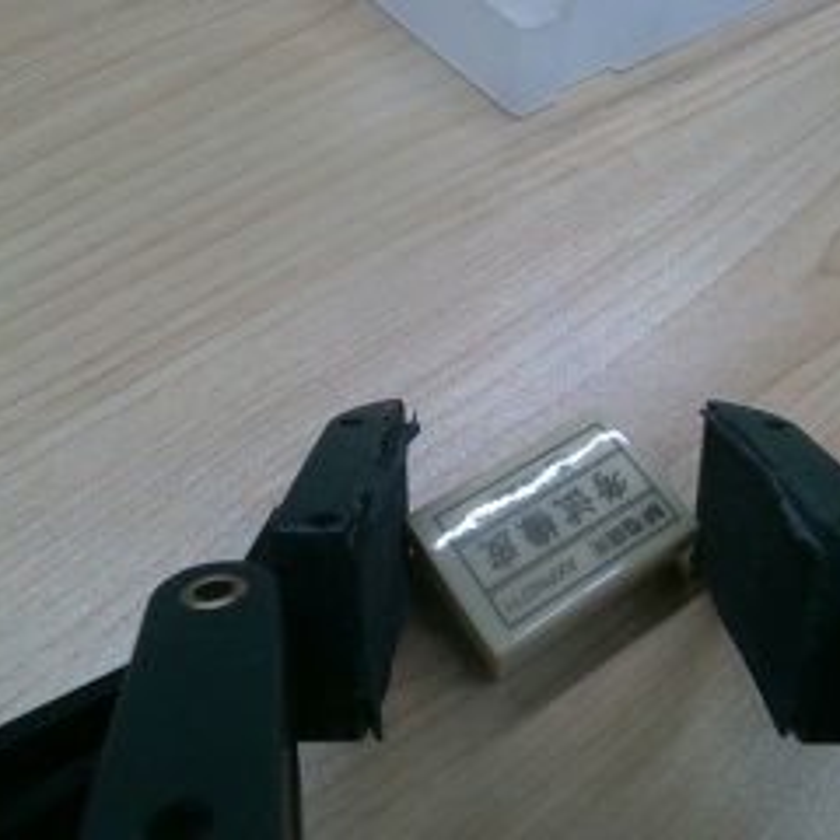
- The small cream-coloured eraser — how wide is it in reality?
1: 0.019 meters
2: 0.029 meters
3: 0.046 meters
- 2
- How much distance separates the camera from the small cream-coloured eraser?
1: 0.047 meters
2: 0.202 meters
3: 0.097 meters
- 3
